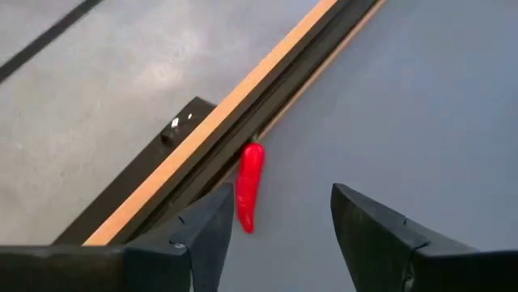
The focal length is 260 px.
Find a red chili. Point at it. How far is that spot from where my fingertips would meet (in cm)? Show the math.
Where the fingertips would meet: at (285, 194), depth ≈ 11.0 cm
Red chili: at (252, 155), depth ≈ 16.3 cm
Forward = object depth - fingertip depth = 16.3 - 11.0 = 5.3 cm
Right of the fingertips ≈ -1.5 cm
Down from the fingertips ≈ -1.5 cm
Distance = √(forward² + right² + down²) = √(5.3² + (-1.5)² + (-1.5)²) = 5.7 cm
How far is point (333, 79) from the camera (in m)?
0.19
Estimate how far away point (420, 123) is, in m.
0.18
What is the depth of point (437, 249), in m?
0.06
